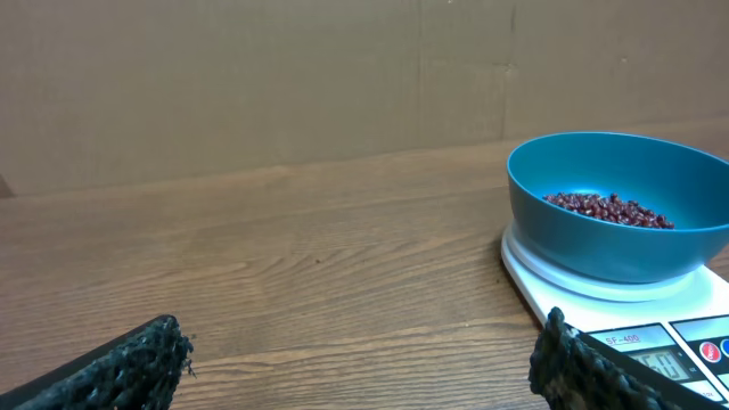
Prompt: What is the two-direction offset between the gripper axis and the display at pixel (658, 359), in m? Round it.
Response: 0.19 to the right; 0.12 down

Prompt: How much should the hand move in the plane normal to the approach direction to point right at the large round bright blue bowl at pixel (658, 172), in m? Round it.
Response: 0.26 to the right; 0.05 down

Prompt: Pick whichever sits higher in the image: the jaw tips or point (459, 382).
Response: the jaw tips

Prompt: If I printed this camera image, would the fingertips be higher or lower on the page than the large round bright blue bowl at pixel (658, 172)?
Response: lower

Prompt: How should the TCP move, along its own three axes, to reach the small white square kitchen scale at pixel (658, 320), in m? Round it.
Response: 0.21 to the right; 0.12 down; 0.13 forward

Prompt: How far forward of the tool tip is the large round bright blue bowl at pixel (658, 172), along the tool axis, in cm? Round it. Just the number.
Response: 24

